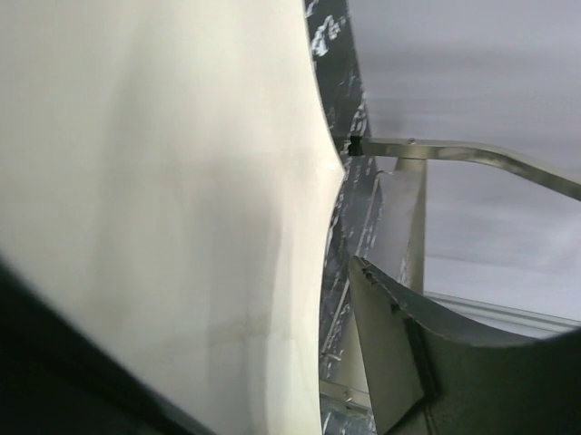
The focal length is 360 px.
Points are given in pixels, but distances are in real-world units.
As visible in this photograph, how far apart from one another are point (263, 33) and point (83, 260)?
0.535 ft

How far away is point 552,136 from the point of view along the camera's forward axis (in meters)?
0.378

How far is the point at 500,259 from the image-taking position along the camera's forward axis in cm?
63.4

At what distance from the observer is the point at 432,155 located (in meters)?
0.373

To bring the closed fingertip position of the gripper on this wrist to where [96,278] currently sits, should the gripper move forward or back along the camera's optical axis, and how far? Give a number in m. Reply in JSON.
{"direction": "back", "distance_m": 0.018}

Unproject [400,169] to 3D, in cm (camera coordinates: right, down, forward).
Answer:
(11.8, -5.5, 38.4)

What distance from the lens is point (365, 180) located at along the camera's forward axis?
1.533 feet

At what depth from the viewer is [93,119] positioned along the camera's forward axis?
125 millimetres

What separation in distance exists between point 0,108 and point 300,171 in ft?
0.652

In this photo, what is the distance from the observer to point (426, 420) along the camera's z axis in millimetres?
75

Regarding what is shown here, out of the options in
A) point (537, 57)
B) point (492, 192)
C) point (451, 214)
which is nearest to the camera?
point (537, 57)

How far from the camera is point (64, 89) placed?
0.114 m

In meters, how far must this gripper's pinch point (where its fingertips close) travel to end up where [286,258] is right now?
0.122

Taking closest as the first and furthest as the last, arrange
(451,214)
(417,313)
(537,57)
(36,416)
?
1. (36,416)
2. (417,313)
3. (537,57)
4. (451,214)

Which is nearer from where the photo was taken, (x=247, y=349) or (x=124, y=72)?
(x=124, y=72)

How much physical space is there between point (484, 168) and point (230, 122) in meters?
0.380

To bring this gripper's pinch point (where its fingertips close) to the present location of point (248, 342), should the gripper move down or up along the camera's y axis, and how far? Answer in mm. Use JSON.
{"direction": "down", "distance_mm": 62}

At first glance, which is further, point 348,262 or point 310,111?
point 348,262

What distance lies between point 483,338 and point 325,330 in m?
0.340

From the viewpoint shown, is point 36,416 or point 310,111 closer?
point 36,416

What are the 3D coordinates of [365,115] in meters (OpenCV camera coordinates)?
(0.089, -0.128, 0.430)

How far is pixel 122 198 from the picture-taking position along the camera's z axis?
0.139 meters

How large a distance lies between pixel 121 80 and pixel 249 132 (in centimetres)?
8.8

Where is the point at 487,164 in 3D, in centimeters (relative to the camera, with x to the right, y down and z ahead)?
(19.3, -5.6, 34.6)

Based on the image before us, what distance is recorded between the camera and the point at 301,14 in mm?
250

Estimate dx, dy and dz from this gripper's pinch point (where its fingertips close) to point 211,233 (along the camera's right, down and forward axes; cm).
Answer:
(-4.1, -1.3, 4.2)

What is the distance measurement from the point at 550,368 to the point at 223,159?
6.82 inches
